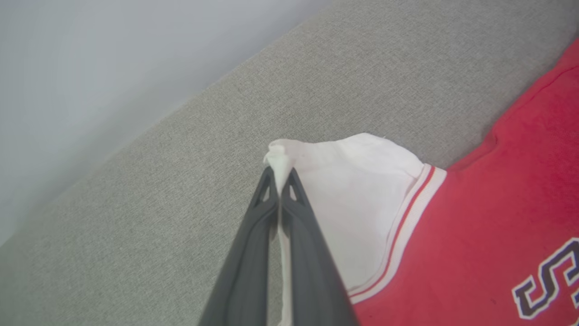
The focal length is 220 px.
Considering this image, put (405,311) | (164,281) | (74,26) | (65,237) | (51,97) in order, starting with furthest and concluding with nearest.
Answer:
(51,97) > (74,26) > (65,237) > (164,281) > (405,311)

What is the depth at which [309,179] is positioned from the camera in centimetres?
18.1

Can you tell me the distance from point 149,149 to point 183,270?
13.3cm

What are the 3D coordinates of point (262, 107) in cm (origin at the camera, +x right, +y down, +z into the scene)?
(-2.9, -5.1, 23.1)

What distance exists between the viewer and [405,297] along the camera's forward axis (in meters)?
0.157

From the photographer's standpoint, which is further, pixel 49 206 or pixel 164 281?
pixel 49 206

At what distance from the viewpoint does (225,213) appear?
0.634 feet

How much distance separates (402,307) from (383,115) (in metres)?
0.156

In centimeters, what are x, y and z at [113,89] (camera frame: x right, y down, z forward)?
(-27.4, -10.3, 33.2)

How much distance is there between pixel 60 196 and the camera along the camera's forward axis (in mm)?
235

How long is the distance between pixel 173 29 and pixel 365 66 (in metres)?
0.279

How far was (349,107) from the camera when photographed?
0.214 meters

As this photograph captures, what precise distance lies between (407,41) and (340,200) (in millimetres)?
192

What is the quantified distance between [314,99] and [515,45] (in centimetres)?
21.9

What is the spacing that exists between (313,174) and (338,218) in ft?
0.131

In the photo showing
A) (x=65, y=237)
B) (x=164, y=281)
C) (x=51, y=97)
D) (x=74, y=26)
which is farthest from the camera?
(x=51, y=97)

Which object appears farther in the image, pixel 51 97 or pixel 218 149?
pixel 51 97

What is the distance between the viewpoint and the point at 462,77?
0.209m

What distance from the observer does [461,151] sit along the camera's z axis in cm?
18.5

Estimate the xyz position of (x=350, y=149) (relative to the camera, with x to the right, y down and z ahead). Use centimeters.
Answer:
(5.3, -0.5, 19.1)

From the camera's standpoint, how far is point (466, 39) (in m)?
0.226

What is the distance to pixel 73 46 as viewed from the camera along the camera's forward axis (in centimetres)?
26.5

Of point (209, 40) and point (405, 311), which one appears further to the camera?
point (209, 40)
